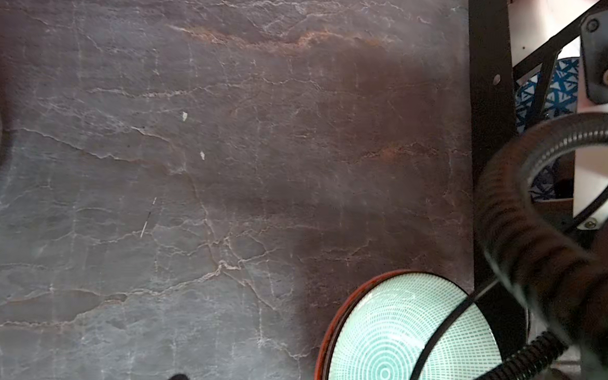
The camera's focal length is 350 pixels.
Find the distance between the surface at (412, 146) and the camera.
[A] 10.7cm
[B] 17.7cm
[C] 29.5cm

[C] 29.5cm

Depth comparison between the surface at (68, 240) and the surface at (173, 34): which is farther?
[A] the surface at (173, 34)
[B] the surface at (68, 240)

[A] the surface at (173, 34)

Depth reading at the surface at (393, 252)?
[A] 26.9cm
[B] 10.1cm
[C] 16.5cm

[A] 26.9cm

